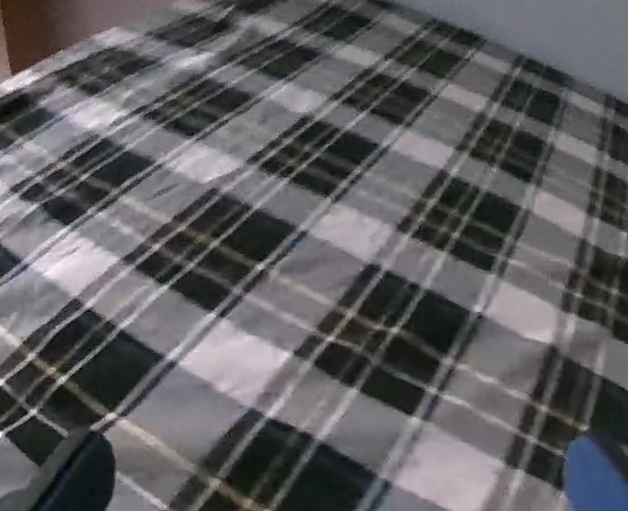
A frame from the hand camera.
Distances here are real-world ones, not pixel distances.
(1) I want to know how far the spot at <254, 365> is from the spot at <321, 163>.
Solution: That's roughly 11.0cm.
(2) hey which is further back, the spot at <377, 285> or the spot at <254, 365>
Solution: I think the spot at <377, 285>.
(3) Please report the distance between the lens and the spot at <153, 255>.
Solution: 19.1cm or so.
(4) What's the camera depth reading for the spot at <442, 213>?
Solution: Approximately 22.8cm.
